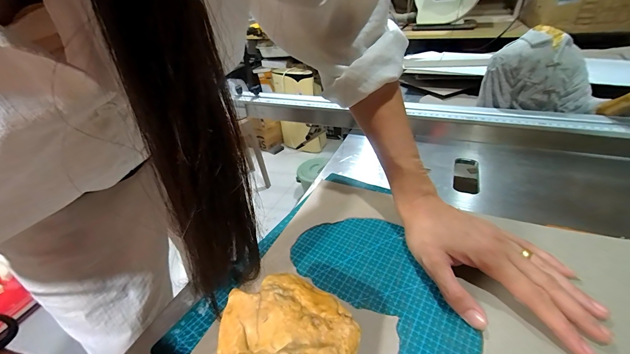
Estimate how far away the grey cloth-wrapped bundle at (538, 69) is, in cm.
47.8
